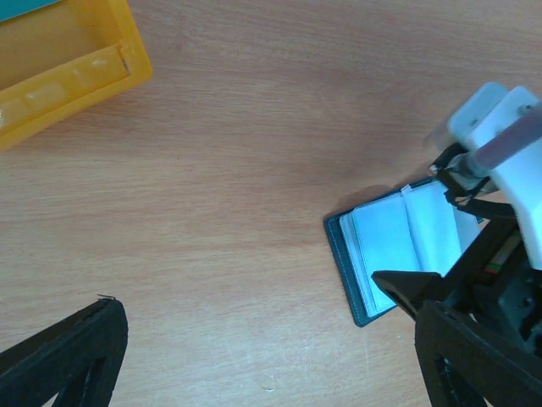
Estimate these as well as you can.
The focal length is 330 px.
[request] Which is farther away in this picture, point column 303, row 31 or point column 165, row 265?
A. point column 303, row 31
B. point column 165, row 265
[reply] A
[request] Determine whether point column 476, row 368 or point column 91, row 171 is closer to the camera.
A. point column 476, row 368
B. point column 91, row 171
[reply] A
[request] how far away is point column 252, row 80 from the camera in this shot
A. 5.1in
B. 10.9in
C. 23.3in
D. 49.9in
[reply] B
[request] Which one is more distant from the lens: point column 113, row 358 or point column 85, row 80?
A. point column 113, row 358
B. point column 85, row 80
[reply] B
